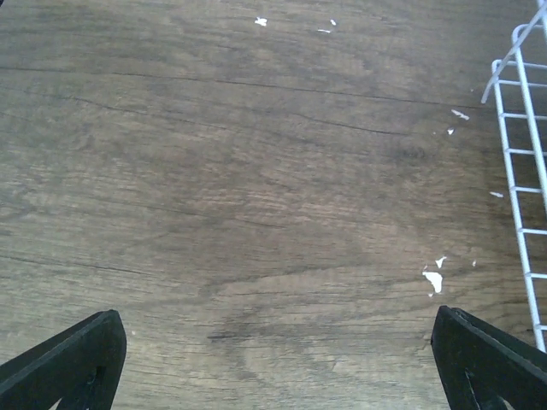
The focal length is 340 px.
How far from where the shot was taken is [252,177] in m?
0.240

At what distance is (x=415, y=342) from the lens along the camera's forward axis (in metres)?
0.211

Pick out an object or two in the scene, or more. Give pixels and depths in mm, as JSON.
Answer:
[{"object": "dish rack", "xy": [521, 171], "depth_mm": 257}]

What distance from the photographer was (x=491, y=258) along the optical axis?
0.763 ft

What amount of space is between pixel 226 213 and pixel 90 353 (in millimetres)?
154

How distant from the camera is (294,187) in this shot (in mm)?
239

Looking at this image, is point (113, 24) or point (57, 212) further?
point (113, 24)

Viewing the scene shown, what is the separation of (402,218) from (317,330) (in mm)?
99

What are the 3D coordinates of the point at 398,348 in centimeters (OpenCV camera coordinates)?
(7.6, 8.8, 20.9)

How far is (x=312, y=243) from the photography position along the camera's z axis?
0.227 metres

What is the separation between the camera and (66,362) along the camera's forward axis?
0.230 feet

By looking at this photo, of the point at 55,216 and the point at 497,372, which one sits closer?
the point at 497,372

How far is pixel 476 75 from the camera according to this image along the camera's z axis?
286 millimetres

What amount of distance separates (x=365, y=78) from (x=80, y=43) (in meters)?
0.233

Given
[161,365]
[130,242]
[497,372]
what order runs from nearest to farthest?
1. [497,372]
2. [161,365]
3. [130,242]

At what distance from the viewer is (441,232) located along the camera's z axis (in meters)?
0.236

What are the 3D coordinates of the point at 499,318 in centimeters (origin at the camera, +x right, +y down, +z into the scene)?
(14.8, 7.3, 21.9)

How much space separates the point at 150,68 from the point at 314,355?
0.243 meters
